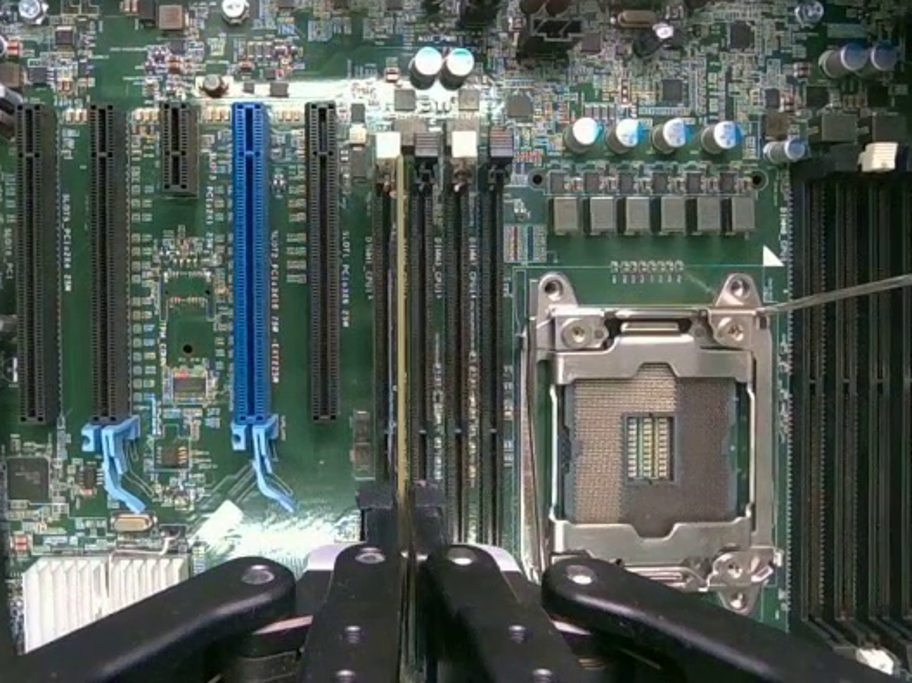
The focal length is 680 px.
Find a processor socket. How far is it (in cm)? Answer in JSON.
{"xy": [658, 396], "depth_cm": 19.9}
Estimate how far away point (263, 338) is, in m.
0.193
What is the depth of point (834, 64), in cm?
19.8
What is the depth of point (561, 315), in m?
0.197
